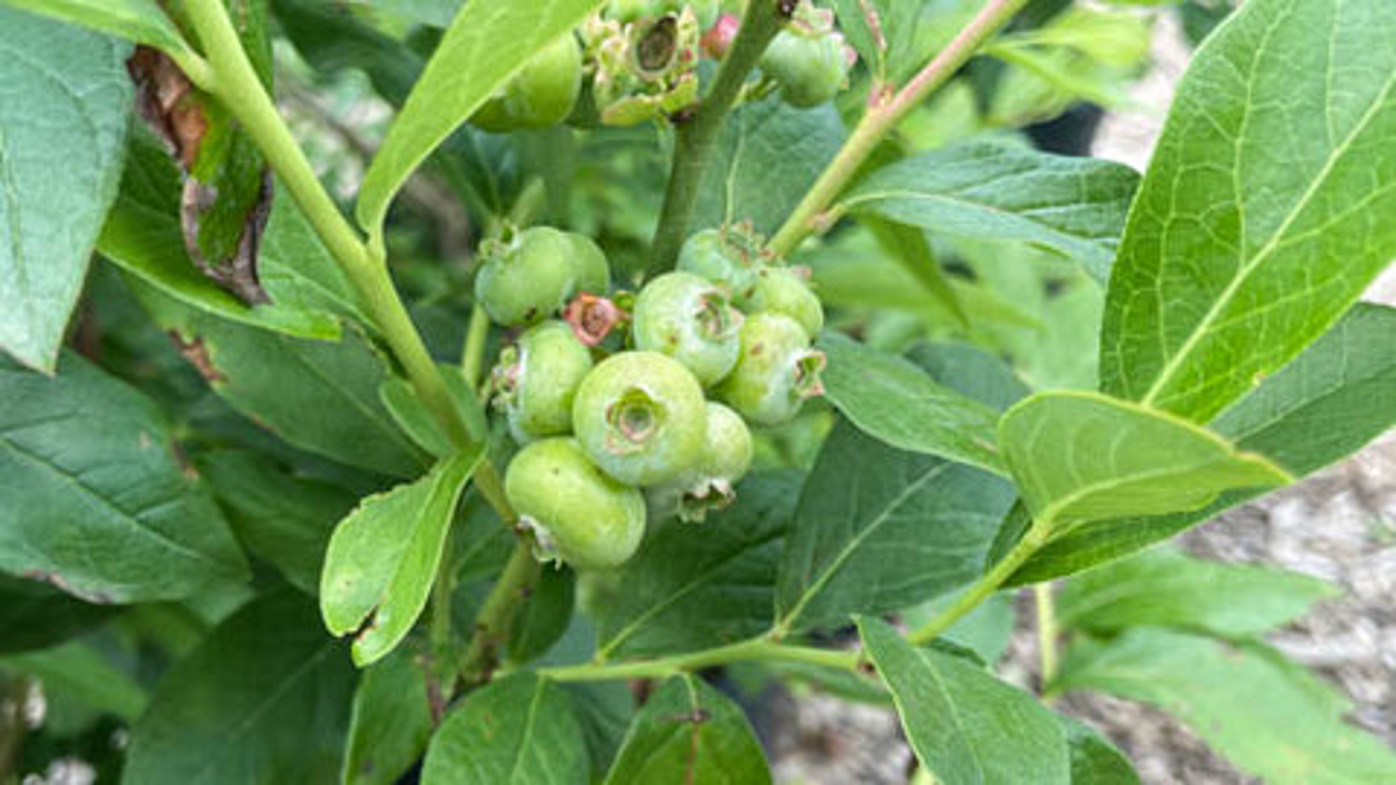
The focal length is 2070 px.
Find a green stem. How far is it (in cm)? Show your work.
Location: (708, 661)
Edge pixels: (539, 673), (856, 652)
Span in the image = √((856 − 539)² + (673 − 652)²) = 318 px
Real span ≈ 3.1 cm
Depth = focal length × real span / span in the image = 2070 × 3.1 / 318 = 20.2 cm
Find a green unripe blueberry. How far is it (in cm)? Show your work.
Location: (574, 507)
Edge pixels: (516, 457), (632, 553)
Span in the image = √((632 − 516)² + (553 − 457)²) = 151 px
Real span ≈ 1.3 cm
Depth = focal length × real span / span in the image = 2070 × 1.3 / 151 = 17.8 cm
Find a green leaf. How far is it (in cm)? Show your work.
Location: (1007, 199)
Edge pixels: (859, 184), (1124, 210)
Span in the image = √((1124 − 859)² + (210 − 184)²) = 266 px
Real span ≈ 2.5 cm
Depth = focal length × real span / span in the image = 2070 × 2.5 / 266 = 19.5 cm
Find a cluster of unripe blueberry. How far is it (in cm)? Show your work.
Location: (641, 382)
Edge pixels: (504, 484), (798, 268)
Span in the image = √((798 − 504)² + (484 − 268)²) = 365 px
Real span ≈ 3.1 cm
Depth = focal length × real span / span in the image = 2070 × 3.1 / 365 = 17.6 cm
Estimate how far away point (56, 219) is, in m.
0.154
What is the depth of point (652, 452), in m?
0.169
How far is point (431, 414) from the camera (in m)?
0.187
